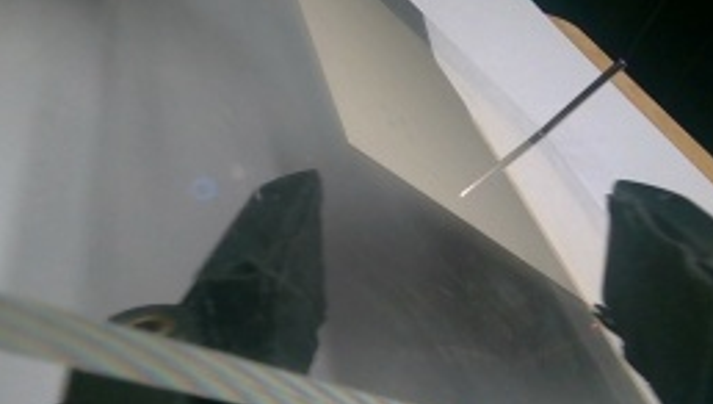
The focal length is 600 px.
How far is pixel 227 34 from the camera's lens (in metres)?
0.334

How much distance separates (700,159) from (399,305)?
41.3cm

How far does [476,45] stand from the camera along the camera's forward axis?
46.5 cm

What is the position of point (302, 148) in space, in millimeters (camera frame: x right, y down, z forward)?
(-24, -25, 279)

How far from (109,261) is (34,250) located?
2.1 cm

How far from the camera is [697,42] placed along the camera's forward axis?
1.435 metres

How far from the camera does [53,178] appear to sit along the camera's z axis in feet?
0.703

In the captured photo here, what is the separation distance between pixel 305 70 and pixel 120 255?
0.168 metres

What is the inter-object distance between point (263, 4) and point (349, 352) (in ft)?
0.830

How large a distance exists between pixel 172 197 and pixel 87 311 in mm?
57

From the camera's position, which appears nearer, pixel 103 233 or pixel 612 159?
pixel 103 233

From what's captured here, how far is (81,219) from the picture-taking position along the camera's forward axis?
0.671 feet

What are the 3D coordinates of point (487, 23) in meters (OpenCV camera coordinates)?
(0.116, -0.157, 0.517)

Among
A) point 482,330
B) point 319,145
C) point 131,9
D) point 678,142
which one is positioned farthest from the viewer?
point 678,142

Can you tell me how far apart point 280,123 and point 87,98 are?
0.082 m

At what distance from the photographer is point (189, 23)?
1.077 feet

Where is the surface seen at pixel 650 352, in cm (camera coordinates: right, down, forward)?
(4.4, 2.2, 8.6)

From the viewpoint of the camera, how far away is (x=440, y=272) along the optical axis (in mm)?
246

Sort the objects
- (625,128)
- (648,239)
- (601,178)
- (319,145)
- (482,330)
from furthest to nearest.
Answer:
(625,128)
(601,178)
(319,145)
(482,330)
(648,239)

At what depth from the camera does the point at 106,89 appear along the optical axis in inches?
10.25

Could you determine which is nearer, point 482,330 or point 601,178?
point 482,330

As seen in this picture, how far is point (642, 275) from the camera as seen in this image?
0.284 ft

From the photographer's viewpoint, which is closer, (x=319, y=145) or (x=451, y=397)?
(x=451, y=397)
